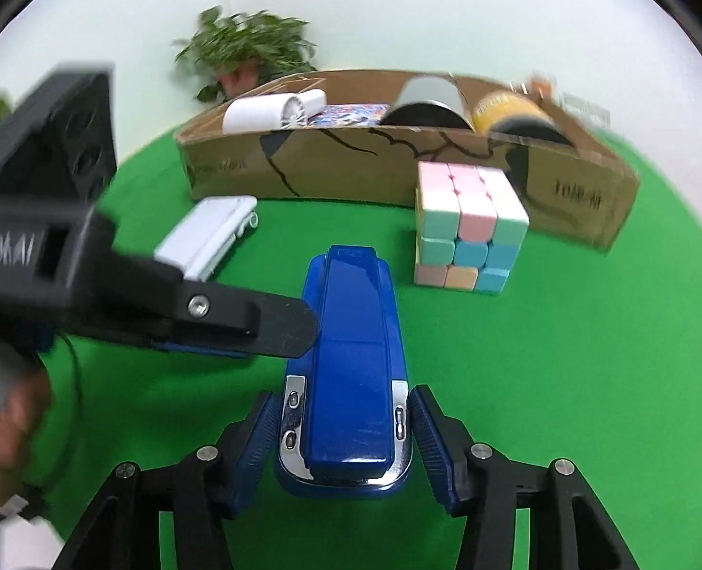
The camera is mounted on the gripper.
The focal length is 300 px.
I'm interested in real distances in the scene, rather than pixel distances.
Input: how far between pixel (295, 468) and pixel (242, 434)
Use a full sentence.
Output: Pixel (242, 434) lies at a distance from pixel (295, 468) of about 26 millimeters.
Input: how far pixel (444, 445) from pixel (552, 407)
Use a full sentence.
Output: Taking depth into account, pixel (444, 445) and pixel (552, 407) are 94 millimeters apart.
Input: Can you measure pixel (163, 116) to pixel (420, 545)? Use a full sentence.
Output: The actual distance between pixel (163, 116) and pixel (420, 545) is close to 1067 millimeters.
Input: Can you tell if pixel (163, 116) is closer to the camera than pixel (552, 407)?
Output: Nope.
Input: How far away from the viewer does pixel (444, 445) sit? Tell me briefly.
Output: The camera sees pixel (444, 445) at a depth of 72 millimeters.
